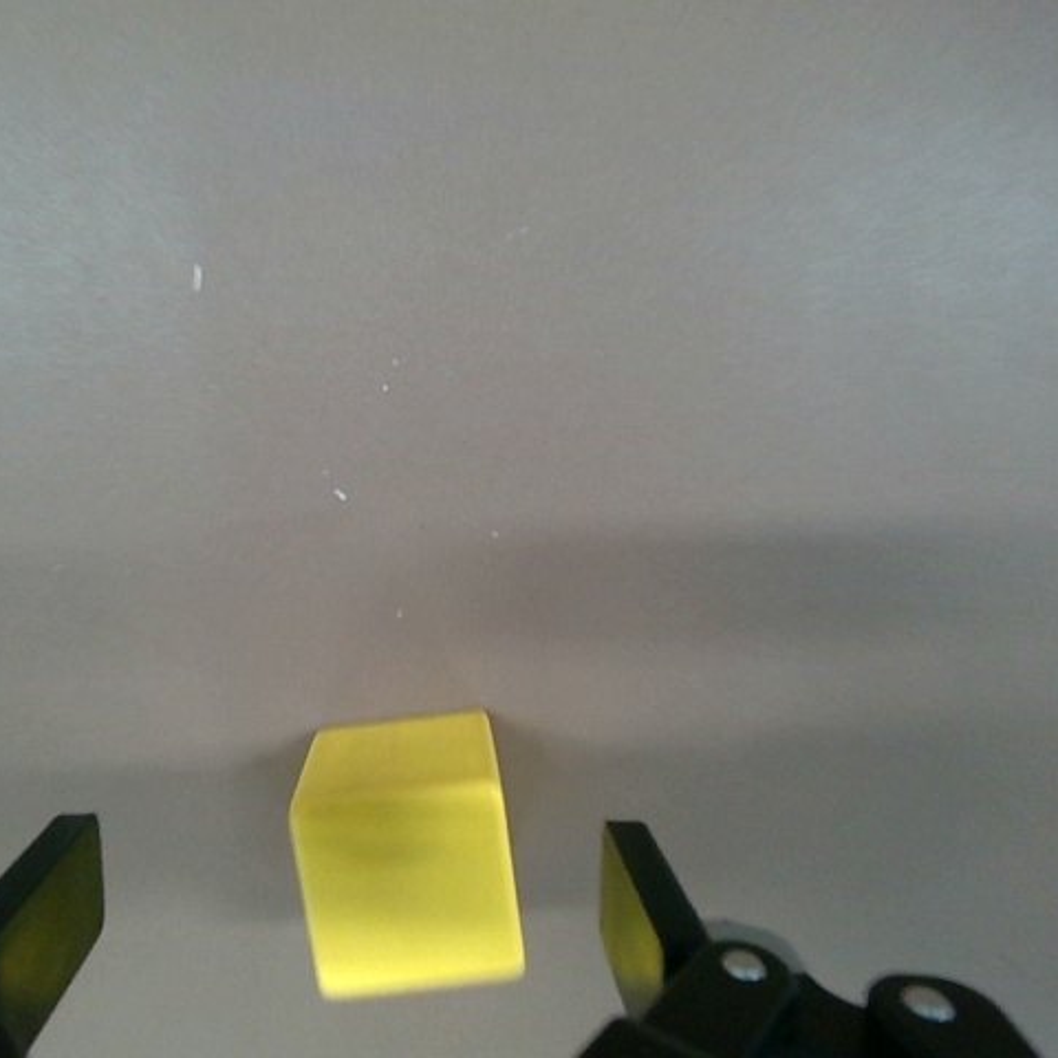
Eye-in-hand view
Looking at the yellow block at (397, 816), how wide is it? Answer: 4.7cm wide.
